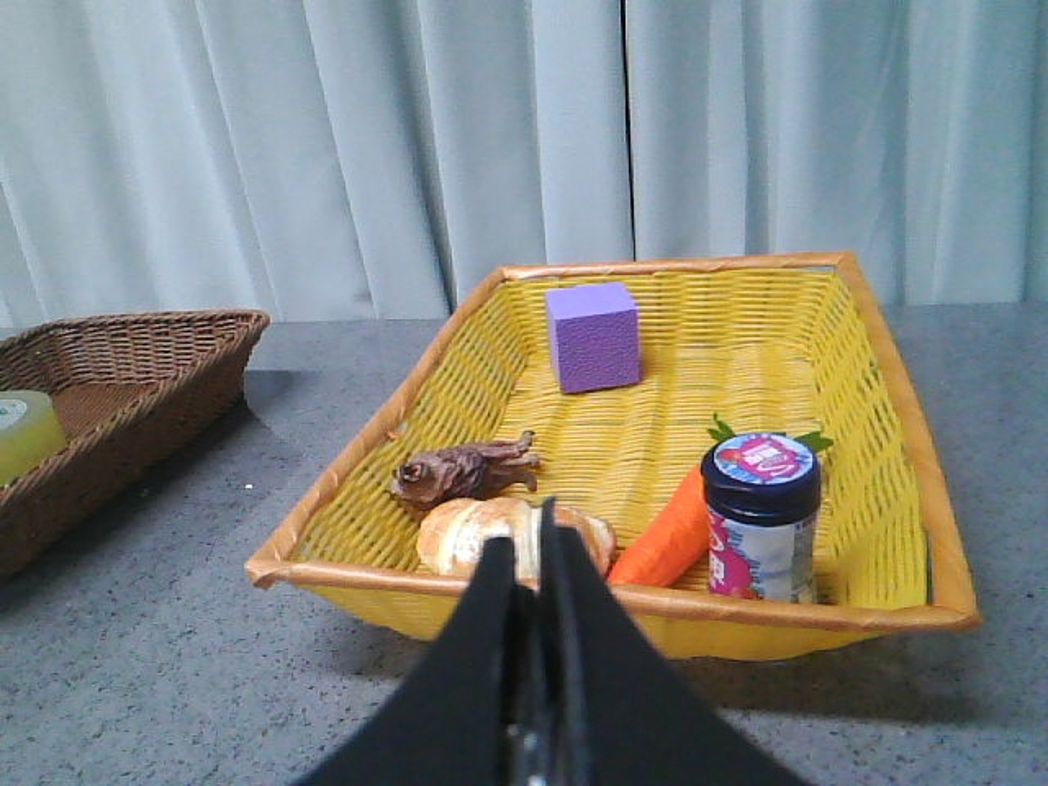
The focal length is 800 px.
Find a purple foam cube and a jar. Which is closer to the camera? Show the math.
Purple foam cube: at (591, 318), depth ≈ 56.7 cm
Jar: at (762, 475), depth ≈ 33.2 cm
Depths: 33.2 < 56.7
Closer to the camera: jar
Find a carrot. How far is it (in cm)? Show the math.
Location: (675, 539)
Endpoints: (652, 522), (697, 559)
Size in pixels = √((697 − 652)² + (559 − 522)²) = 58 px
Physical size ≈ 2.8 cm
Distance from the camera = focal length × physical size ÷ size in pixels = 800 × 2.8 ÷ 58 = 38.6 cm
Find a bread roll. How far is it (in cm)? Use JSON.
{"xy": [456, 528], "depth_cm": 37.7}
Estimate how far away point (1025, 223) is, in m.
0.686
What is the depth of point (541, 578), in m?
0.100
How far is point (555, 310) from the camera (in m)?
0.579
